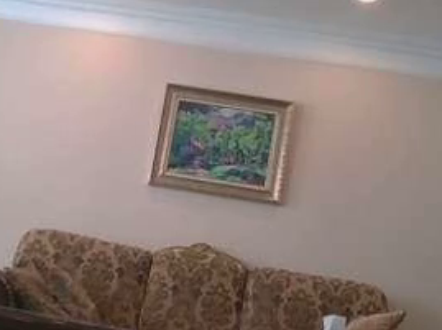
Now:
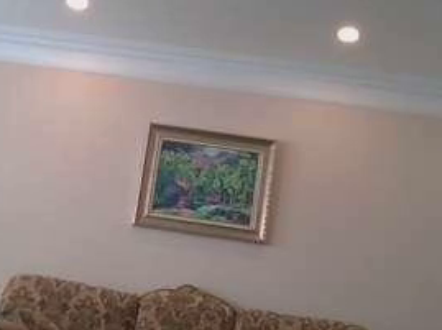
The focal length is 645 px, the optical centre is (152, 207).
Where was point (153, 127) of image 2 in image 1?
[170, 87]
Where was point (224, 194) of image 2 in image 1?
[239, 155]
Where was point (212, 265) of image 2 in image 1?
[226, 224]
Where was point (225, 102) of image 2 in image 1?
[243, 64]
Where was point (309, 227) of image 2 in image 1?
[324, 188]
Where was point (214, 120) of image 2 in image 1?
[231, 81]
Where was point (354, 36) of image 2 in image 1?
out of view
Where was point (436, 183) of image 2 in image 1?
out of view
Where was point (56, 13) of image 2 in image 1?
out of view
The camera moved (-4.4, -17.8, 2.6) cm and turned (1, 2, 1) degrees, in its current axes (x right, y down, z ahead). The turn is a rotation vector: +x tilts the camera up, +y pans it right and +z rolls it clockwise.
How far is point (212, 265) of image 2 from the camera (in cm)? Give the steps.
Match in image 1: (226, 224)
Lens distortion: small
Corrected for the turn = (226, 224) rotated by (-1, -2, -1) degrees = (204, 234)
Disparity in y = 234 − 265 = -31 px
Pixels from centre = 234 − 207 = 27 px
Depth = (focal length × move down − pixels from centre × move ahead) / disparity = (645 × (-17.8) − 27 × 2.6) / (-31) = (-11481 − 70.2) / (-31) = -11551.2 / (-31) = 372.6 cm
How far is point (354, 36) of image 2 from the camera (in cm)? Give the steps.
Match in image 1: out of view, so can't triangulate
Depth by eye ≈ 350.0 cm
